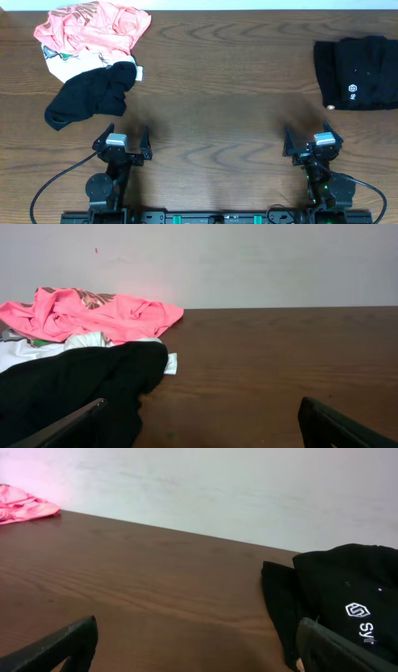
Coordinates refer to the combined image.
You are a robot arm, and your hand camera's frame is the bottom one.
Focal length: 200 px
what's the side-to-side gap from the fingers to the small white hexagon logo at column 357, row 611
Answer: 190 millimetres right
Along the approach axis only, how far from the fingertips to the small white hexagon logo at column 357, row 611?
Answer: 120 millimetres
